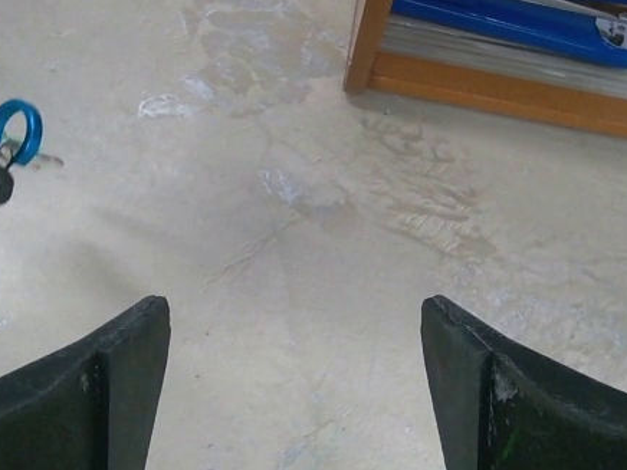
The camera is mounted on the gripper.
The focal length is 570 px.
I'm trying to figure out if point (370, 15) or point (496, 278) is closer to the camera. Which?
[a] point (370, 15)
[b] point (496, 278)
a
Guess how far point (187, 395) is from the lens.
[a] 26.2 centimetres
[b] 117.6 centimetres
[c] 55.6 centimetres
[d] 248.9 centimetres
a
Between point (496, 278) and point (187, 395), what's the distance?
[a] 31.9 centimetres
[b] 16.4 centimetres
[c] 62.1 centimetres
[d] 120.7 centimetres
b
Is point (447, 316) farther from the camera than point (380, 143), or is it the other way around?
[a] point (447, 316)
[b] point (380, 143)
b
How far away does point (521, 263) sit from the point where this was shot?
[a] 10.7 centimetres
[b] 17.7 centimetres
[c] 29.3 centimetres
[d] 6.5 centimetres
c
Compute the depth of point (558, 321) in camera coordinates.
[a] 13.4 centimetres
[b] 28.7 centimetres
b
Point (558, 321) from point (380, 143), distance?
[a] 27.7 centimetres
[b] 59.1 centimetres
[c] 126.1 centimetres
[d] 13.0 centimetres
d
